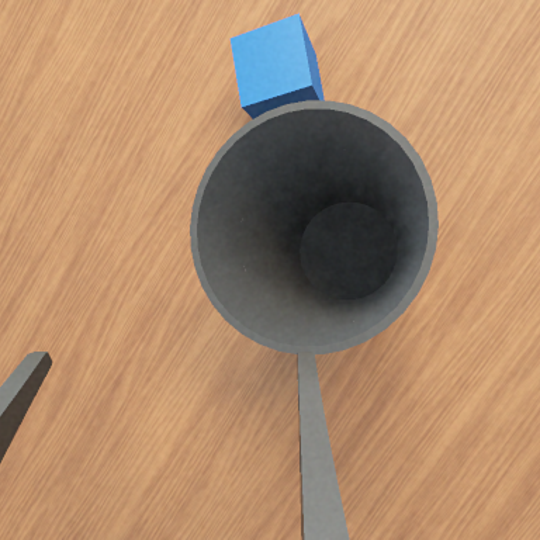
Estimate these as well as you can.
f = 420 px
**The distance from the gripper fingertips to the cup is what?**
15.4 cm

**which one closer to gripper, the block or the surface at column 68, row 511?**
The block

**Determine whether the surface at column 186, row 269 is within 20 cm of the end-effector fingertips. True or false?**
True

